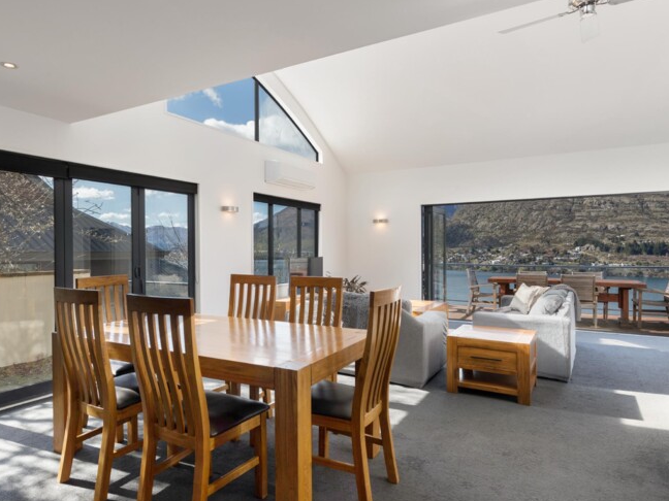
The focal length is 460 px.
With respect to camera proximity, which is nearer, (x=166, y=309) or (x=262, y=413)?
(x=166, y=309)

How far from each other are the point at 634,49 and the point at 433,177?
129 inches

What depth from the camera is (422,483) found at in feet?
8.06

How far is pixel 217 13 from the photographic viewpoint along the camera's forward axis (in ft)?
7.43

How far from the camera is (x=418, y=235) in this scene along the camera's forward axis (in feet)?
26.2

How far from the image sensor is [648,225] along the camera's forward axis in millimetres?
10552

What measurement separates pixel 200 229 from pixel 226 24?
10.5 feet

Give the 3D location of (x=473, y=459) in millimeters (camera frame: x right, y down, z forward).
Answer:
(799, 1217, 2765)

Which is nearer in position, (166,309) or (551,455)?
(166,309)

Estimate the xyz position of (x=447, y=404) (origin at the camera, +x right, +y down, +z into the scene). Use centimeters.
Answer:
(88, 121, 372)

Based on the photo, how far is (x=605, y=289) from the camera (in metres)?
7.86

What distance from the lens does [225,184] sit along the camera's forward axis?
566cm

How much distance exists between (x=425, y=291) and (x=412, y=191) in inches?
67.4

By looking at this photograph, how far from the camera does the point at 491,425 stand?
3315 millimetres

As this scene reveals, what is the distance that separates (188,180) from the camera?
5121 mm

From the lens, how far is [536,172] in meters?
7.16

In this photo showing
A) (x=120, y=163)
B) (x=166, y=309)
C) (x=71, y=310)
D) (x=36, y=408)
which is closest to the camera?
(x=166, y=309)

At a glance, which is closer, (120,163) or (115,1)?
(115,1)

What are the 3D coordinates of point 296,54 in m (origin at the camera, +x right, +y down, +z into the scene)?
(-0.23, -1.18, 2.79)

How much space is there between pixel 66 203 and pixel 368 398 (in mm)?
3219

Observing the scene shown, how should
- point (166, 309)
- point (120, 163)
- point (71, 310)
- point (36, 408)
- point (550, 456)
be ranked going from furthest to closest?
point (120, 163) → point (36, 408) → point (550, 456) → point (71, 310) → point (166, 309)

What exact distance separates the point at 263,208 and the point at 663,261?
8.96 m

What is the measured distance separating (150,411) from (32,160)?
272cm
